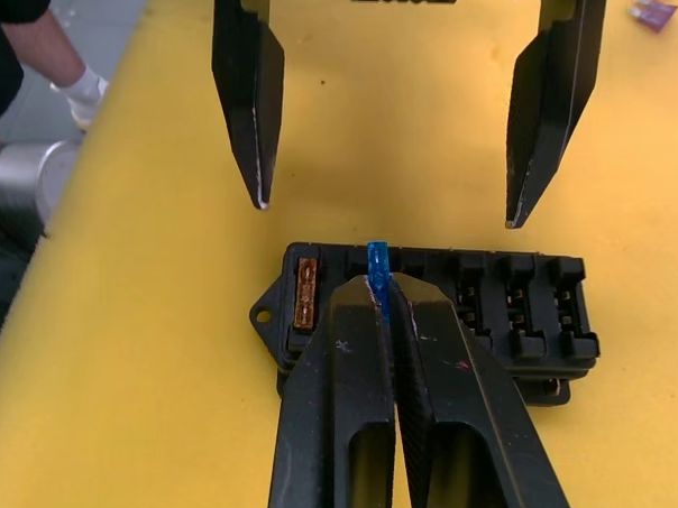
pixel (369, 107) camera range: 188 millimeters
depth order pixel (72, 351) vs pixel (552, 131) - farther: pixel (72, 351)
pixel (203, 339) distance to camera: 147 millimeters
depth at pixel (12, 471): 132 millimeters
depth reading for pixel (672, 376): 150 millimeters
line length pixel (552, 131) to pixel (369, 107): 90 millimeters
